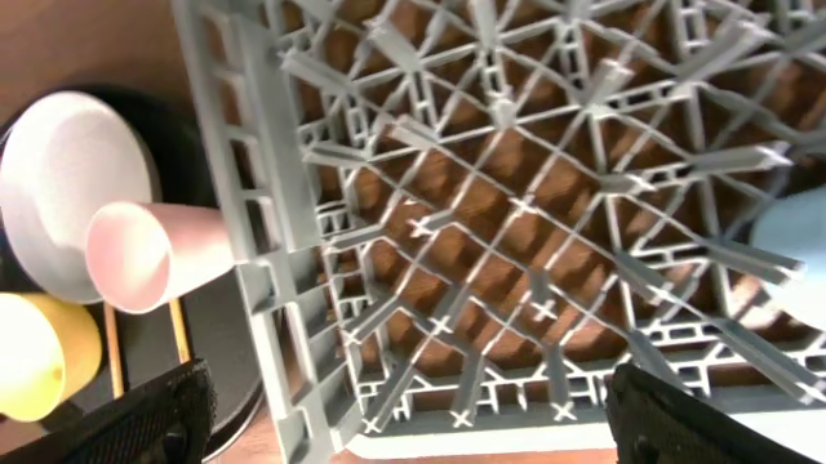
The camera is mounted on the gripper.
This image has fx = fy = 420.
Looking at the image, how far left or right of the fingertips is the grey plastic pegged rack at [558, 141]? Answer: Right 3.9 inches
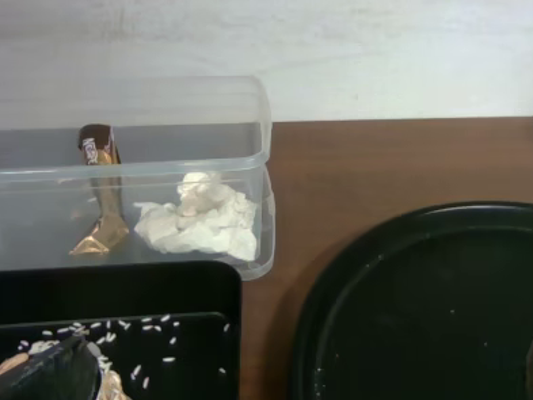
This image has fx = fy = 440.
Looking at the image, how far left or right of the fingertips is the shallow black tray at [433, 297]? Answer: Right 3.5 inches
